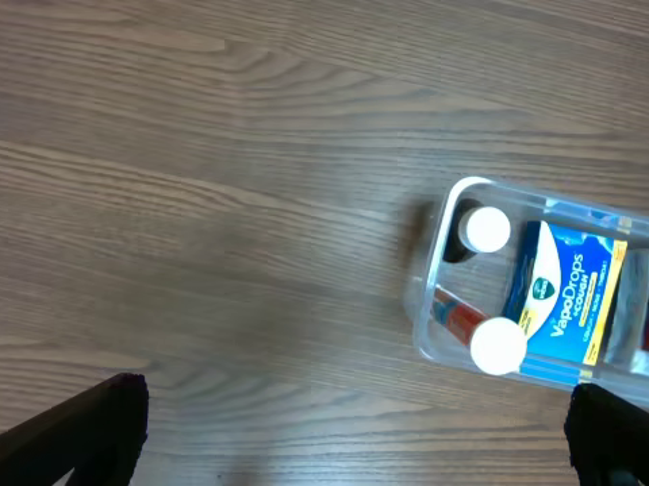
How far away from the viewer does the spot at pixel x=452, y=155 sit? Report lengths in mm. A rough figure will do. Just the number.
391
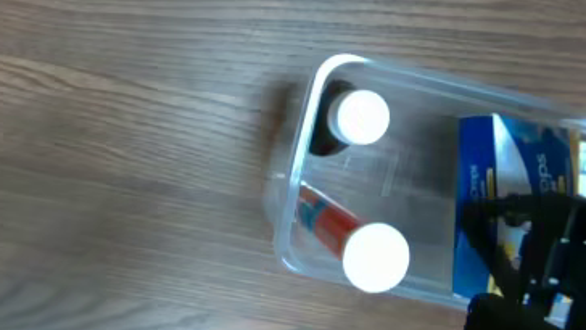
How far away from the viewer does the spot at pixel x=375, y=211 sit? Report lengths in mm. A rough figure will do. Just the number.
427
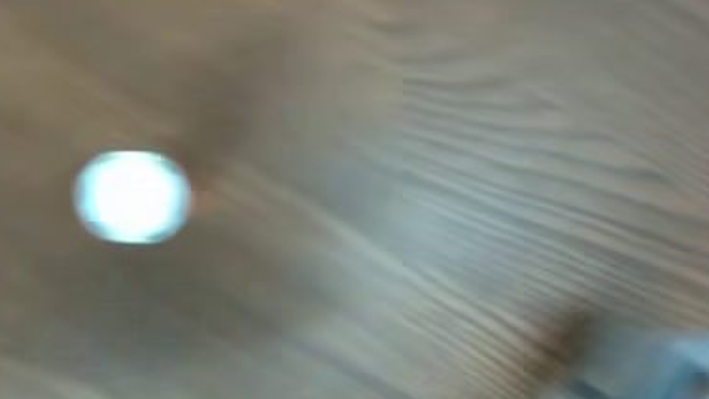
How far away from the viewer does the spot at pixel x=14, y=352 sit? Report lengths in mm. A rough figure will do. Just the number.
343
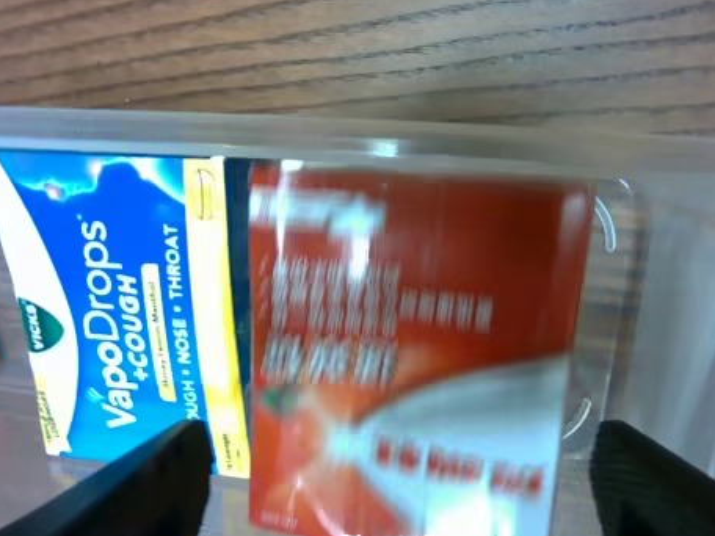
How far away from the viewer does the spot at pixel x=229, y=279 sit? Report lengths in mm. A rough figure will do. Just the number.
153
